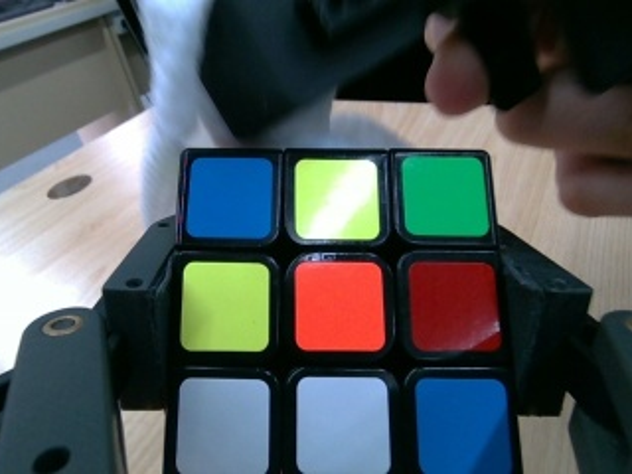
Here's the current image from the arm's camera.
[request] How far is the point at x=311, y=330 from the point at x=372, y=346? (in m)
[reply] 0.011 m.
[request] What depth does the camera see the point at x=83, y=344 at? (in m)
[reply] 0.064 m.
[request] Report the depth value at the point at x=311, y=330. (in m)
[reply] 0.079 m.
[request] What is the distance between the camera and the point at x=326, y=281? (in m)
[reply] 0.082 m.
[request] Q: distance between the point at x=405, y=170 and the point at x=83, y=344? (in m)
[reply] 0.066 m.
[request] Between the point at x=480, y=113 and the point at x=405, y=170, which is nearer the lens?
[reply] The point at x=405, y=170.
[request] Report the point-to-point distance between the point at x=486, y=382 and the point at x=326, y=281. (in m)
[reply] 0.033 m.
